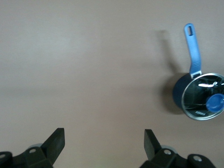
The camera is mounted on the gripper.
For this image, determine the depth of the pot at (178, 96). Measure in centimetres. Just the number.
49.3

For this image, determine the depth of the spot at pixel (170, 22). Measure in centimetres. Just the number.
49.1

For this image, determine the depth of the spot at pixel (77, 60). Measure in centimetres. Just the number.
51.3

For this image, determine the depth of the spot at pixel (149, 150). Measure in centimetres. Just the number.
13.0

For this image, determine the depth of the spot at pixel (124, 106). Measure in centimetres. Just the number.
55.9

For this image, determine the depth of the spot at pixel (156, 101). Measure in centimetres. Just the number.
55.8

